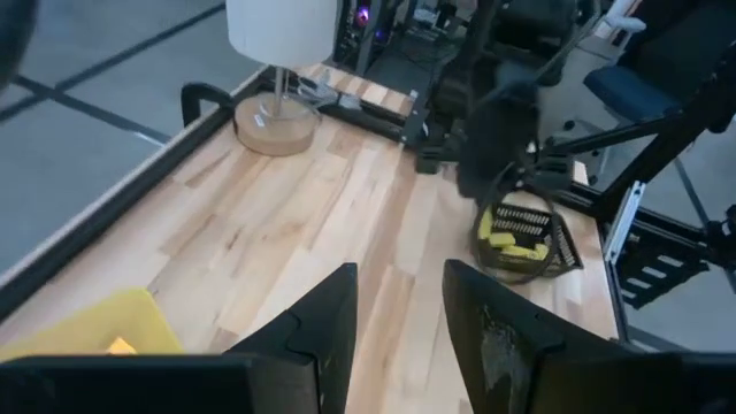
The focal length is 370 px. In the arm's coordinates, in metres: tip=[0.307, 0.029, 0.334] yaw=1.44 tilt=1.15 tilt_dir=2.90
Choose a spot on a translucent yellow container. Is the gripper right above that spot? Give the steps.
Translucent yellow container: at (127, 316)
Going straight down, the gripper lands: below the image
Error right in the image: about -0.197 m
Error up in the image: about 0.125 m
Image right, in the arm's axes = (cos(yaw), sin(yaw)) = (cos(1.44), sin(1.44)) = (0.130, 0.991)
Image up, in the arm's axes = (-sin(yaw), cos(yaw)) = (-0.991, 0.130)
Move = error right * image right + error up * image up = -0.197 * (0.130, 0.991) + 0.125 * (-0.991, 0.130) = (-0.149, -0.179) m
Target = tip + move = (0.307, 0.029) + (-0.149, -0.179) = (0.158, -0.150) m
Length of the move = sqrt((-0.149)^2 + (-0.179)^2) = 0.233 m
Lined up (within 0.02 m)? 0.233 >= 0.02, so no
